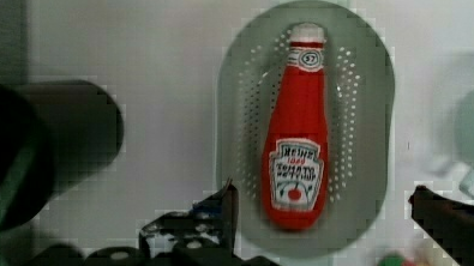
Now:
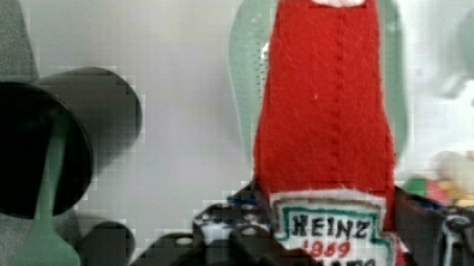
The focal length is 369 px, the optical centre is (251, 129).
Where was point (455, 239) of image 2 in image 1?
on the gripper
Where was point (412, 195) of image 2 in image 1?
on the gripper
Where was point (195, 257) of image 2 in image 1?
on the gripper
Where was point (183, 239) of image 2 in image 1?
on the gripper
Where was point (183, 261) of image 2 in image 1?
on the gripper
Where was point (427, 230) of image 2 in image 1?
on the gripper
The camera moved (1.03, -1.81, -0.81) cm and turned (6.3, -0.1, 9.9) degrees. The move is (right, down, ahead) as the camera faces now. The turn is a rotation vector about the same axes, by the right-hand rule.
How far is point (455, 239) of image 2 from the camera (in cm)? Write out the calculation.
Same point in image 1: it moves with the camera, so can't triangulate
Depth by eye ~ 11.3 cm
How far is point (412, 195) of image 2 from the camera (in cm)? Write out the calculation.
Same point in image 1: it moves with the camera, so can't triangulate
Depth by eye ~ 14.5 cm
